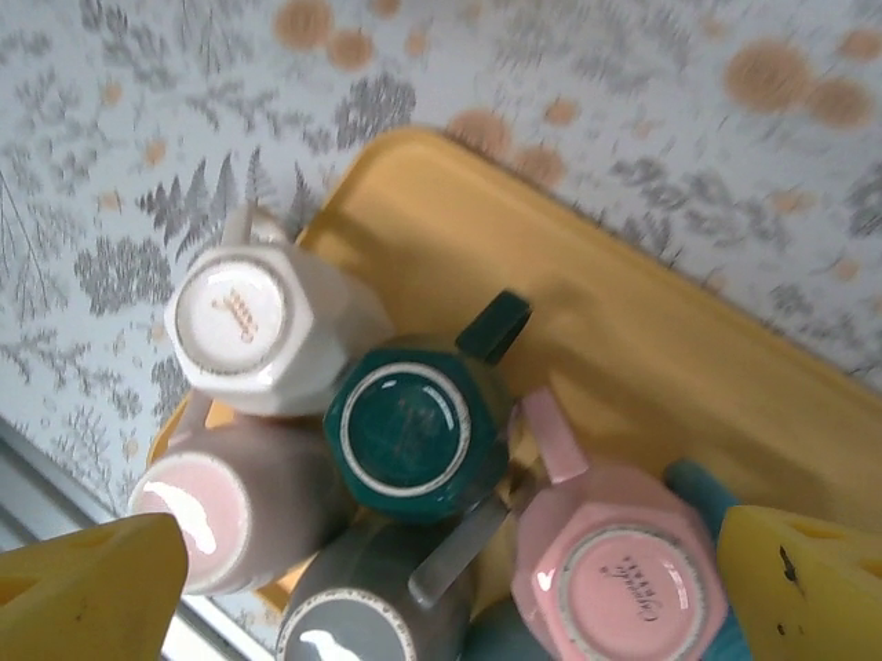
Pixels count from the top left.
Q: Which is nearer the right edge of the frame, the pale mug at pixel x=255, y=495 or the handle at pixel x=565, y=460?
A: The handle
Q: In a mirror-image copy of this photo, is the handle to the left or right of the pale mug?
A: Left
